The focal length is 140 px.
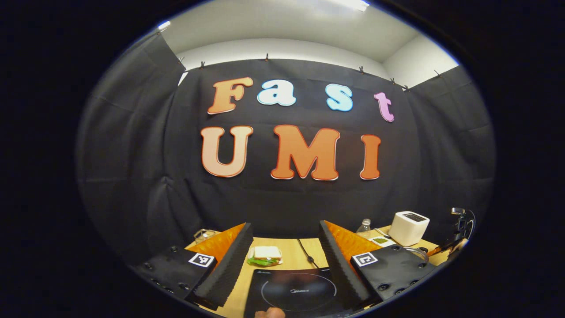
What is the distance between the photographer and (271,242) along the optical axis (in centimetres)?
57.0

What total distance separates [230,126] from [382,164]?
0.939 meters

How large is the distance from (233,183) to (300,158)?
374 millimetres

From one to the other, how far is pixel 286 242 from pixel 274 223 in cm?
14.4

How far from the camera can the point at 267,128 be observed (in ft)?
2.365

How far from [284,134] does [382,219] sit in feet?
2.902

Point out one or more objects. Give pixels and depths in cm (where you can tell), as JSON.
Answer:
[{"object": "cooktop", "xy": [296, 291]}, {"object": "sandwich", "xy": [265, 255], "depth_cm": 41.1}]

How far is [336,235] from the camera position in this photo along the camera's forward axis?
10.8cm

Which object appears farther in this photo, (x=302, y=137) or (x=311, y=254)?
(x=302, y=137)

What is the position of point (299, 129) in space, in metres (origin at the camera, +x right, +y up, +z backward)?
(0.089, 0.187, -0.718)

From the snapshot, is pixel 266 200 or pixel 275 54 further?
pixel 275 54

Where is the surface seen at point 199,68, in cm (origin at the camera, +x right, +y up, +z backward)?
(-65.1, 83.0, -73.7)

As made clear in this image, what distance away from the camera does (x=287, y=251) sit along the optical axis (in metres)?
0.488

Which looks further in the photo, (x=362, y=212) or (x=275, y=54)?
(x=275, y=54)

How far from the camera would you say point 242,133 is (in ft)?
2.356

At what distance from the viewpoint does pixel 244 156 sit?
708mm

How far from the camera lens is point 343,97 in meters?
0.740

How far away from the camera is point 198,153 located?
714 mm
